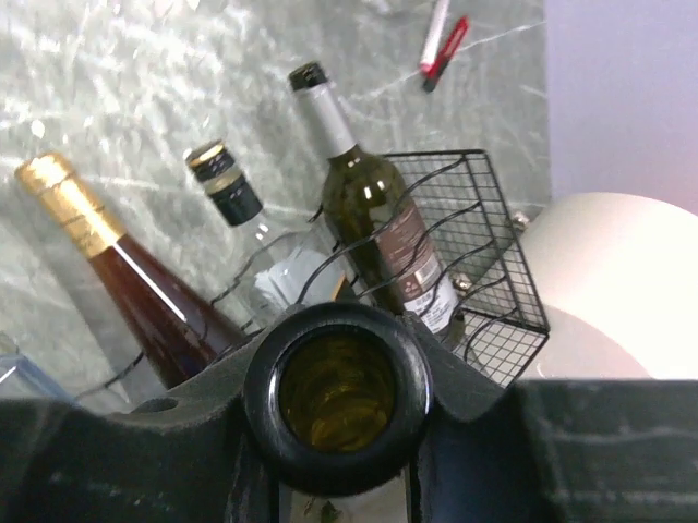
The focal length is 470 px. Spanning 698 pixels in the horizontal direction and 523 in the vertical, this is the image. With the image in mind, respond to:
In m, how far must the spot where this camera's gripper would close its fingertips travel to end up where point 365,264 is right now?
0.264

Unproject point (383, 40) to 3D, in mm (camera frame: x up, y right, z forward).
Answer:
(212, 33, 451)

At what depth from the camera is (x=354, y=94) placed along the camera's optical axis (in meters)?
0.442

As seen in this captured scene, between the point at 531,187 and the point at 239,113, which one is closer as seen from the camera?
the point at 239,113

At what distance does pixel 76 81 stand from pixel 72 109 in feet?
0.061

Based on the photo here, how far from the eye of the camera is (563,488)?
0.096 ft

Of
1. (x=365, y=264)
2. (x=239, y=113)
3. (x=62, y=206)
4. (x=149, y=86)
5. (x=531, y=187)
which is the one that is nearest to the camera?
(x=62, y=206)

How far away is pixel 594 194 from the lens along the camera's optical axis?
49.2 centimetres

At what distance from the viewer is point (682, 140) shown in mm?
511

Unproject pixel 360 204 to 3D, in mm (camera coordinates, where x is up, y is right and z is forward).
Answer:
(47, 10, 388)

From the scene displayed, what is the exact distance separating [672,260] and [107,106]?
471 mm

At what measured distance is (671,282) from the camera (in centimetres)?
39.5

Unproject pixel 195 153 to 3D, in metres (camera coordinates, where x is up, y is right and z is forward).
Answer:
(0.071, -0.100, 0.315)

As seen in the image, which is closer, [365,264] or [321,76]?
[321,76]

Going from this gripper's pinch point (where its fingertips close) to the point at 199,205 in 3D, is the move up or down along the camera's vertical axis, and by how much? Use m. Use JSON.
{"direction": "up", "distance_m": 0.062}

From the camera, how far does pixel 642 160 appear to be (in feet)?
1.799

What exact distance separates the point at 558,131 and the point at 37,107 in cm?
57.7

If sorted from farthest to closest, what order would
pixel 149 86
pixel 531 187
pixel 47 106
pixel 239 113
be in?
pixel 531 187 → pixel 239 113 → pixel 149 86 → pixel 47 106

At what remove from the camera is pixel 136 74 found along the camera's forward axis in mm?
337

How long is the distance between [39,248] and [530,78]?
557mm

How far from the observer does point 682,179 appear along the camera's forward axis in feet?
1.712

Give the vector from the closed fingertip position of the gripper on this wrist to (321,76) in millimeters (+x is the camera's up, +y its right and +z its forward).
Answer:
(155, -22, 202)

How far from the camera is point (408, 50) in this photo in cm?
46.9

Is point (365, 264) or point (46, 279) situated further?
point (365, 264)

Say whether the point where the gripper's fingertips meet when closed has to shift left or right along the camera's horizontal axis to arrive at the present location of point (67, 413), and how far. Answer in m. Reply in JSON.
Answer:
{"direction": "left", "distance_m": 0.022}

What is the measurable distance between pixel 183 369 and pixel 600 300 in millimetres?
336

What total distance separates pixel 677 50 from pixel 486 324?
0.364m
